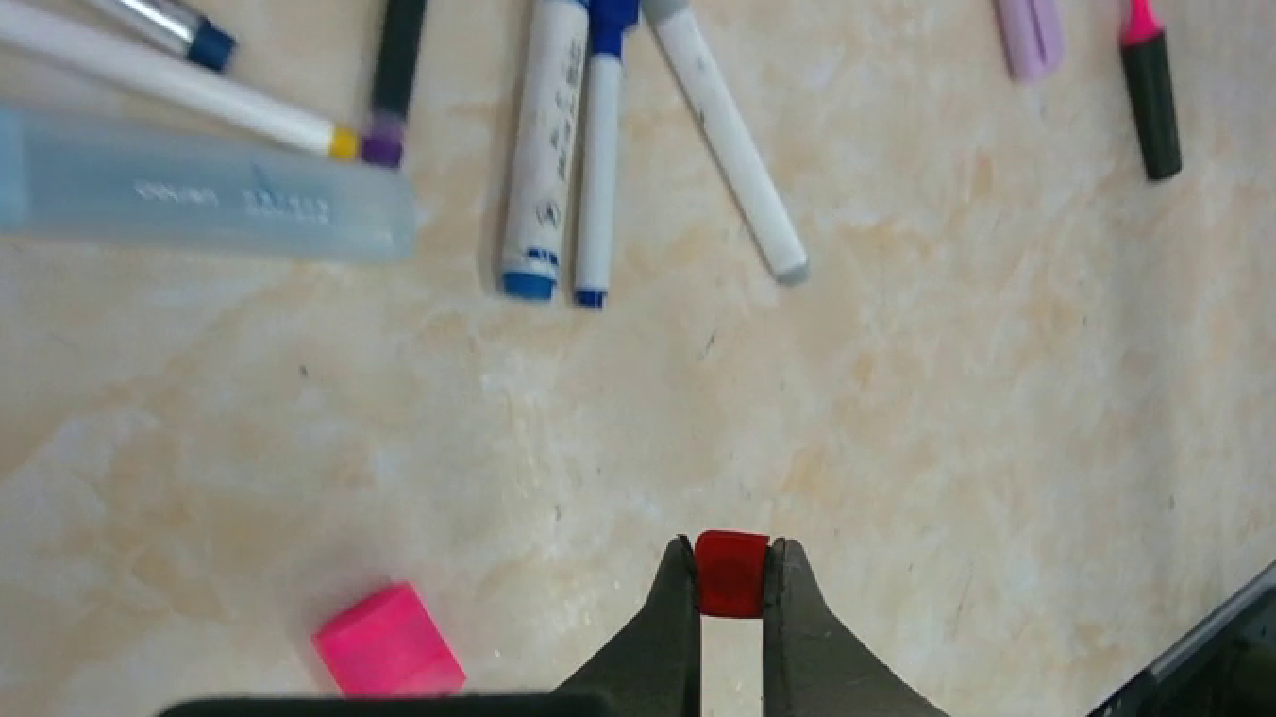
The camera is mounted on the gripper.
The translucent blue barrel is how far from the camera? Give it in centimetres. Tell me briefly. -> Around 16.7 centimeters.
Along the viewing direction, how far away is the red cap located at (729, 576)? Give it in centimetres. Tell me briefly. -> I'd estimate 12.7 centimeters.
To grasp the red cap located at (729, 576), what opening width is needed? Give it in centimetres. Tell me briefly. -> About 1.0 centimeters across.
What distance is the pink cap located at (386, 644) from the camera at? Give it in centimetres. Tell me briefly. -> It's roughly 19.9 centimeters from the lens.
